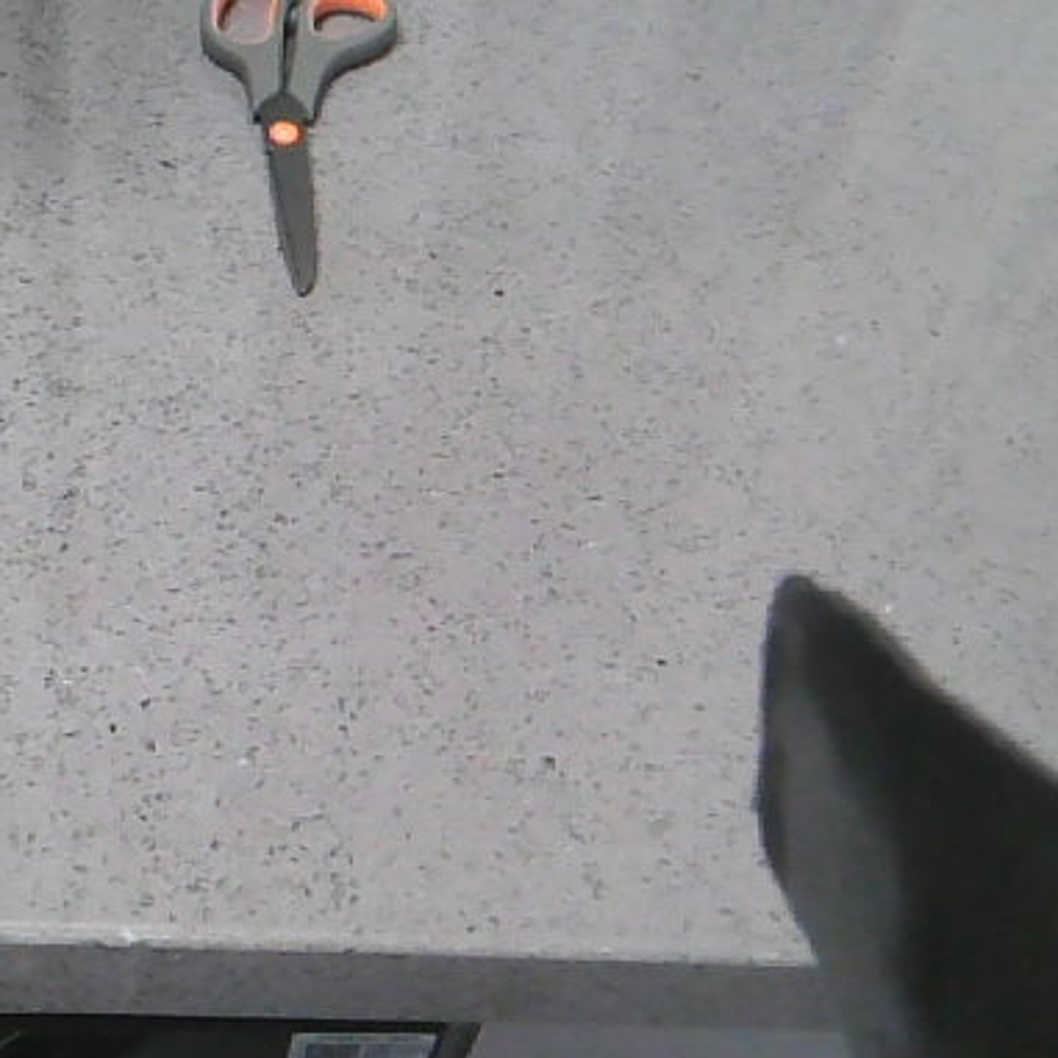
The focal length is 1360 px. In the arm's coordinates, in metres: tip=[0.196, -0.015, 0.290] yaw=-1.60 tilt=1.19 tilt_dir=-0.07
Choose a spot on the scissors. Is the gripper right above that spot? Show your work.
Scissors: pixel (287, 70)
Where the gripper would land: below the picture
Gap right in the picture ≈ -0.013 m
Gap up in the picture ≈ 0.406 m
Picture right, in the arm's axes = (cos(yaw), sin(yaw)) = (cos(-1.60), sin(-1.60)) = (-0.029, -1.000)
Picture up, in the arm's axes = (-sin(yaw), cos(yaw)) = (1.000, -0.029)
Move = gap right · picture right + gap up · picture up = -0.013 · (-0.029, -1.000) + 0.406 · (1.000, -0.029) = (0.406, 0.001) m
New position = tip + move = (0.196, -0.015) + (0.406, 0.001) = (0.602, -0.014) m
Distance to move = √(0.406² + 0.001²) = 0.406 m
Lined up (within 0.02 m)? 0.406 ≥ 0.02, so no
